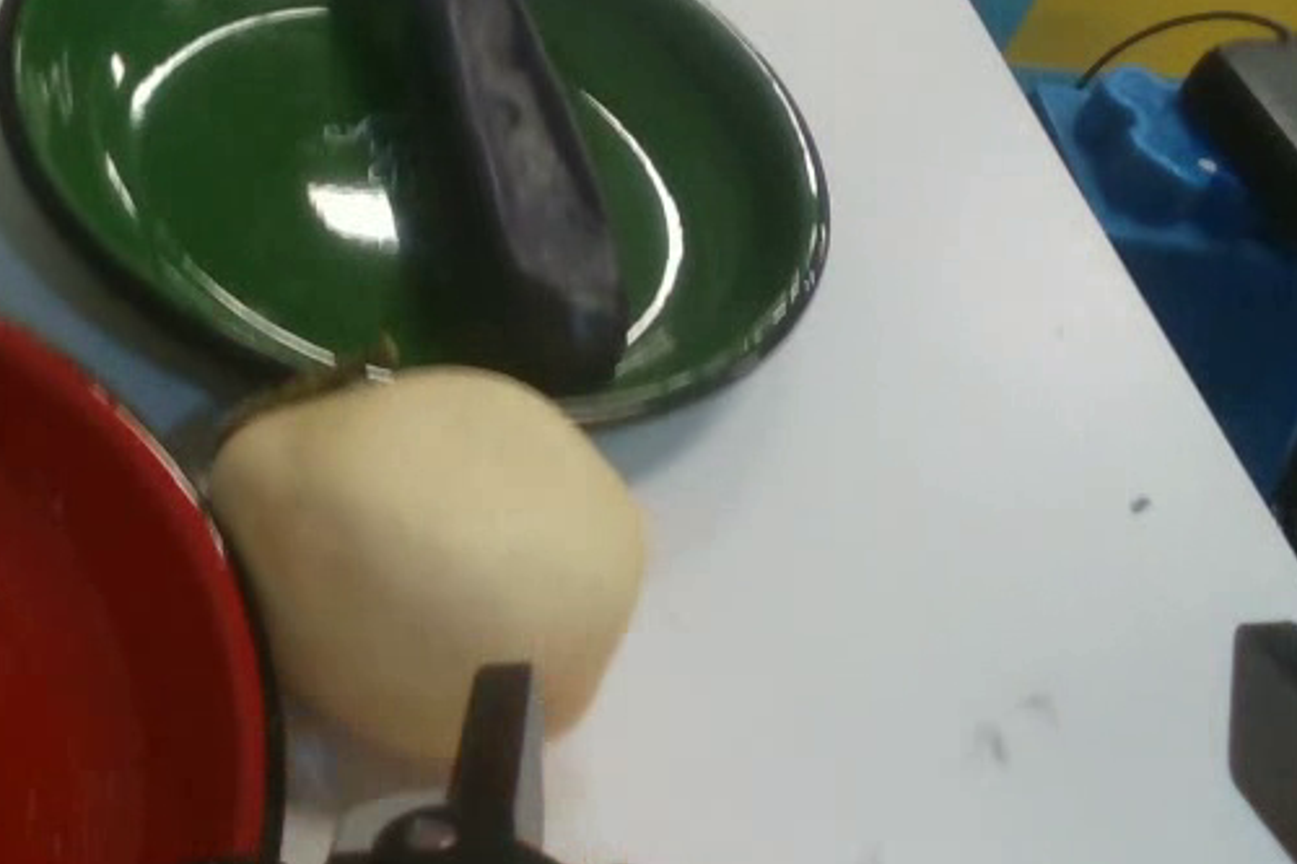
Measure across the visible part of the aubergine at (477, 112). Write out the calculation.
True size ≈ 3.9 cm
Edge pixels: (426, 130), (562, 85)
Apparent size = √((562 - 426)² + (130 - 85)²) = 143 px
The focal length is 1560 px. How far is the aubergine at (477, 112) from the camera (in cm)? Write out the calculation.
Distance from the camera = focal length × true size / apparent size = 1560 × 3.9 / 143 = 42.5 cm
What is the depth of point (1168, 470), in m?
0.463
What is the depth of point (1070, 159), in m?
1.033
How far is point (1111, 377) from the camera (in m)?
0.484
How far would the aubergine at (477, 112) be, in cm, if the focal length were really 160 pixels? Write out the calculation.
Distance from the camera = focal length × true size / apparent size = 160 × 3.9 / 143 = 4.4 cm
